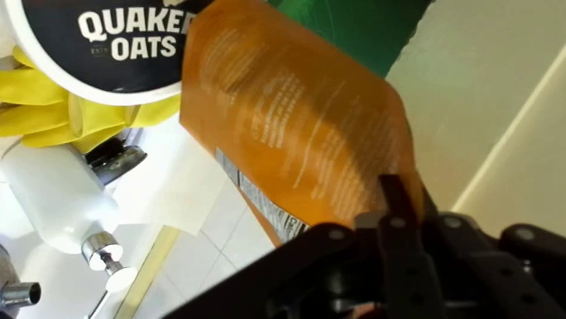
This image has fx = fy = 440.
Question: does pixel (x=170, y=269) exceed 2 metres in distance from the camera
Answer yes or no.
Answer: No.

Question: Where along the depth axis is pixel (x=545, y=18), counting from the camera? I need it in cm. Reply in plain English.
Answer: From the viewpoint of this photo, pixel (x=545, y=18) is 19.6 centimetres away.

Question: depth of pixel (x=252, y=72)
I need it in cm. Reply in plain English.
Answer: The distance from the camera to pixel (x=252, y=72) is 20.4 centimetres.

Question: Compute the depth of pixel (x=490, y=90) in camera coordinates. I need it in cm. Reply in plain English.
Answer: Pixel (x=490, y=90) appears at a camera distance of 20.8 centimetres.

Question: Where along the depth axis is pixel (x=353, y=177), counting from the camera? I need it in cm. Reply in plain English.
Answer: Pixel (x=353, y=177) sits 17.3 centimetres from the camera.

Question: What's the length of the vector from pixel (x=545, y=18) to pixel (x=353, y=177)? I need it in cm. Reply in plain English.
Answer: The distance of pixel (x=545, y=18) from pixel (x=353, y=177) is about 12.1 centimetres.

